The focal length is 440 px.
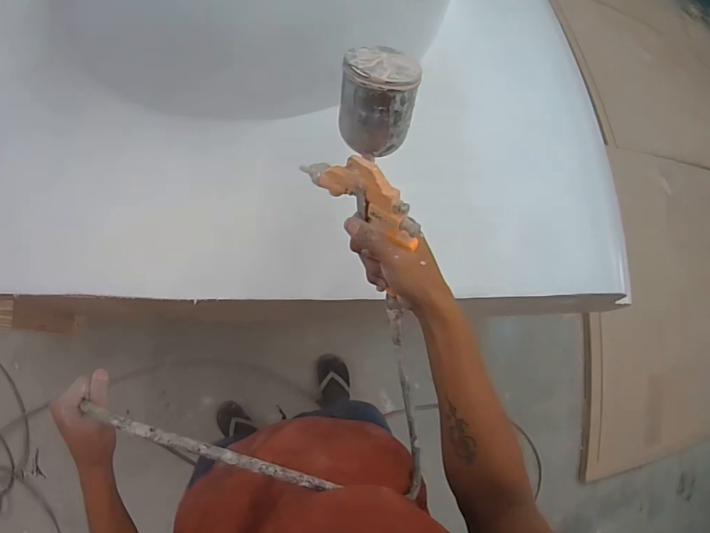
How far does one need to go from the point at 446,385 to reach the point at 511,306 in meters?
0.419

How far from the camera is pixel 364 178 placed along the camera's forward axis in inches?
16.73

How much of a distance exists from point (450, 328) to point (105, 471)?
1.332 feet

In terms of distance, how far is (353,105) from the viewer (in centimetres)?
40.8

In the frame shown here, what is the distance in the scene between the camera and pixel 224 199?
2.110ft

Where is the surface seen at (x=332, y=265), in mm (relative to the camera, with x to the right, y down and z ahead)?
(-36, -1, 698)

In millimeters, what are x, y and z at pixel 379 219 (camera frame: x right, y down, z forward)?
(25, -48, 444)

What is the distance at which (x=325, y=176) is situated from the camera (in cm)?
45.8

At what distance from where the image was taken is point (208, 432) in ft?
4.411

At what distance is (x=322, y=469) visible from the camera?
0.483 metres

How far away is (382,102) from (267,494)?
39.7 cm

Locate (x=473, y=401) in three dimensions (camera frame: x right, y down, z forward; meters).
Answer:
(0.132, 0.140, 0.439)

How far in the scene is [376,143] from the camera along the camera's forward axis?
1.419ft

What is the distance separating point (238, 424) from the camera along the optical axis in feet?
4.342

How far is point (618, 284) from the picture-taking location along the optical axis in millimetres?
810
